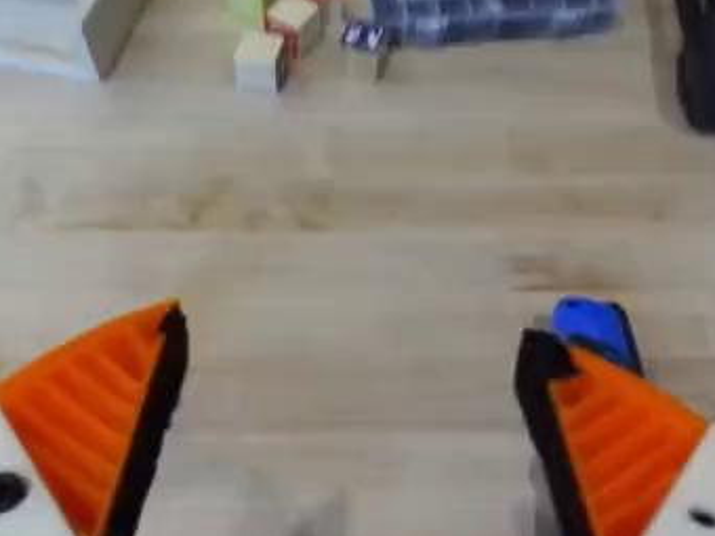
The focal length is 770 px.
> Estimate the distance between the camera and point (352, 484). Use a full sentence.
Seen from the camera, point (352, 484) lies at a depth of 425 mm.
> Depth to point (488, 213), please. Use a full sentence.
Seen from the camera, point (488, 213) lies at a depth of 516 mm.
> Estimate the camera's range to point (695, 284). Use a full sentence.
The depth at point (695, 284) is 495 mm.
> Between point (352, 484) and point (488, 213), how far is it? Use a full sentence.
The distance separating point (488, 213) and point (352, 484) is roughly 203 mm.
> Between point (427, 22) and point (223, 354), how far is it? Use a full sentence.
Measured in 3D, the distance from point (223, 354) to point (427, 22) is 285 mm.
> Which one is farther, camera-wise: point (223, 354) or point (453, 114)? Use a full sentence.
Of the two, point (223, 354) and point (453, 114), the farther is point (453, 114).
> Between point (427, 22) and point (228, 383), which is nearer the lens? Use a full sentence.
Of point (427, 22) and point (228, 383), the one nearer the lens is point (228, 383).
